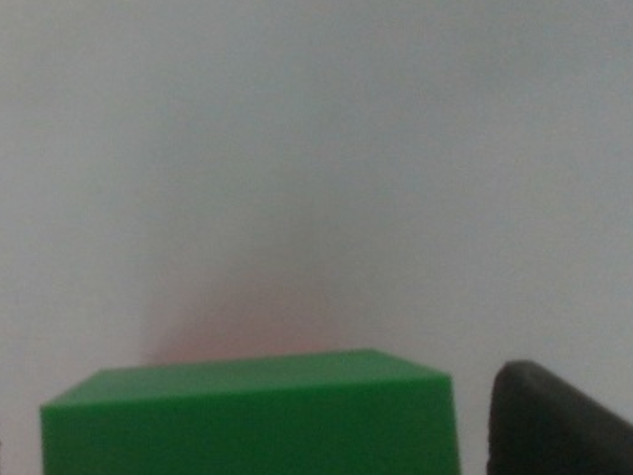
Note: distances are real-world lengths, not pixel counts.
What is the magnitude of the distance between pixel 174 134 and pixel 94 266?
36 millimetres

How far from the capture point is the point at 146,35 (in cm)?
19.1

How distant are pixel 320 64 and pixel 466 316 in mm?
69

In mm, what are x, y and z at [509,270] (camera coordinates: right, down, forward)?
(45, 8, 196)

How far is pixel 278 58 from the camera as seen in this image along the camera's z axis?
0.636 ft

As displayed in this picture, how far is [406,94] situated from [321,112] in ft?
0.068

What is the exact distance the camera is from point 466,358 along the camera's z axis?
0.635ft

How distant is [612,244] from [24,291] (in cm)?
13.7

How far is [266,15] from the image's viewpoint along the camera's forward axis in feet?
0.638

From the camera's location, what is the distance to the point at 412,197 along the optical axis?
0.195 meters

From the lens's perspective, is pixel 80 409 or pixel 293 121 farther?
pixel 293 121

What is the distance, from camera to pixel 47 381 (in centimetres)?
18.3

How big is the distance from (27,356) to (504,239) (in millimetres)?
114

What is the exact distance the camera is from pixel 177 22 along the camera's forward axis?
192 mm

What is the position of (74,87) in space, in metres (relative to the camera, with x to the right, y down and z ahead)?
(-0.057, -0.035, 0.188)

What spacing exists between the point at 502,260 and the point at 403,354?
32 millimetres

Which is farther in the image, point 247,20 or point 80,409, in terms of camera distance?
point 247,20

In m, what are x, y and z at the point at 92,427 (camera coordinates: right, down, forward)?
(-0.030, 0.025, 0.106)

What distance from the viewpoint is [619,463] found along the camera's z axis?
90mm

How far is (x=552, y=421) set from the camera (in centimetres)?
10.1
